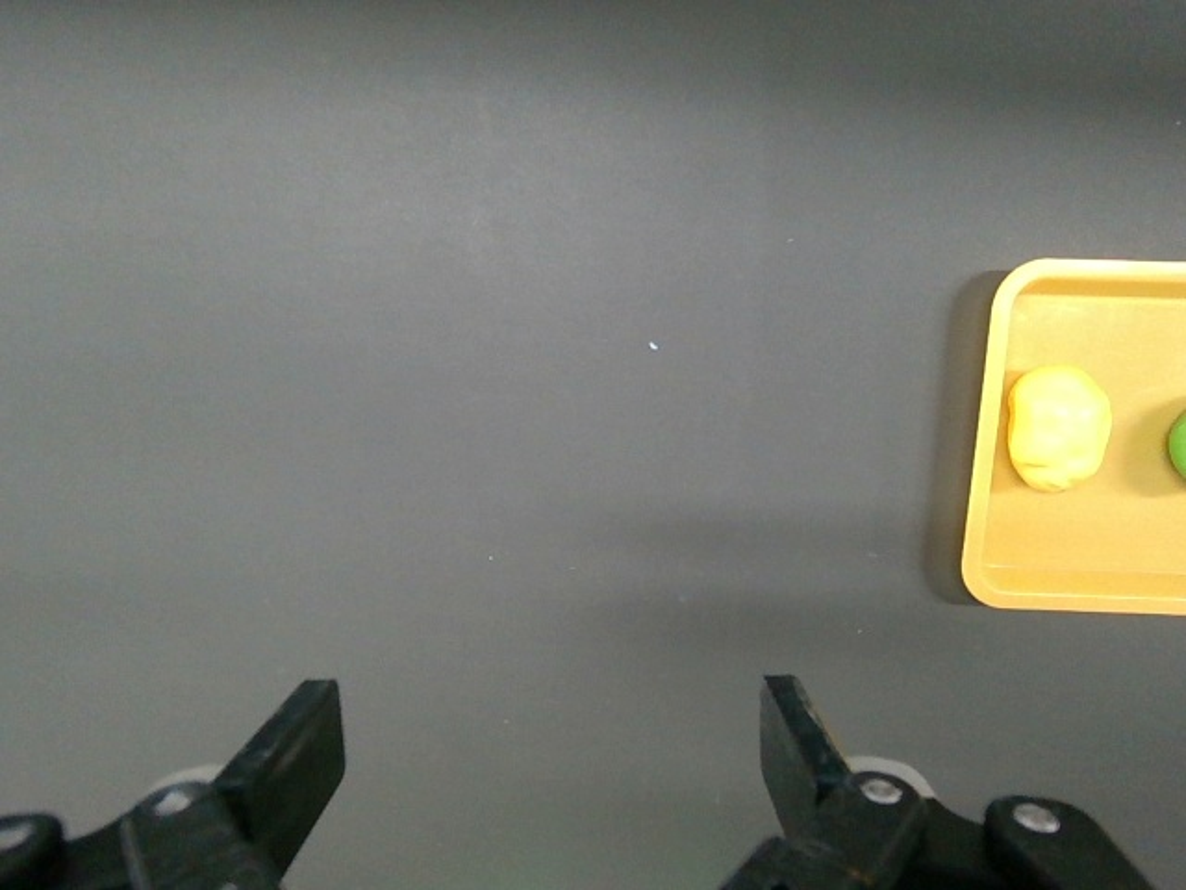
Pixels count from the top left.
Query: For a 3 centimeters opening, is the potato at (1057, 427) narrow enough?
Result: no
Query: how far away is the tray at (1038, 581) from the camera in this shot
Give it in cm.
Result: 55.4 centimeters
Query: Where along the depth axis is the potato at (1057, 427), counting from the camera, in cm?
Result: 50.3 centimeters
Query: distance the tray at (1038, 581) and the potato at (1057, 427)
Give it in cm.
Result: 13.0 centimeters
